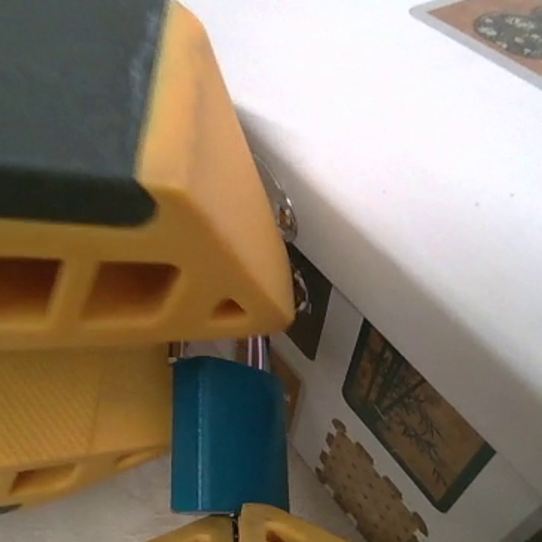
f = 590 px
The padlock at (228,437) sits nine centimetres from the camera.
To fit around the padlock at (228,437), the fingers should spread two centimetres.
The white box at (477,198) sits eight centimetres from the camera.
